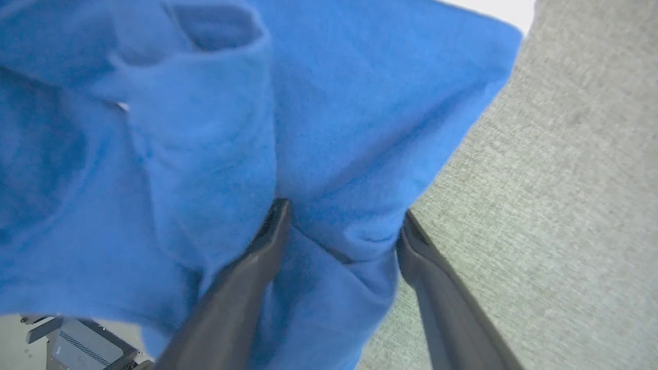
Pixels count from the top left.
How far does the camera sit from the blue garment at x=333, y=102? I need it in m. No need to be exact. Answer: About 0.09 m.
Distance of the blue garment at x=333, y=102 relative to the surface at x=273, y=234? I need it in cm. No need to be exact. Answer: About 5 cm.
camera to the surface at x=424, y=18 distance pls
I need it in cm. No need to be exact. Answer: About 9 cm.
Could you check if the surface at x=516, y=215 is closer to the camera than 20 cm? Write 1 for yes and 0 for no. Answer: 1
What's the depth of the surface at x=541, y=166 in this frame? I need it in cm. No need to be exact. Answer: About 9 cm.
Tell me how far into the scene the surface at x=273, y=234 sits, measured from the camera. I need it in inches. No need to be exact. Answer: About 3 in.
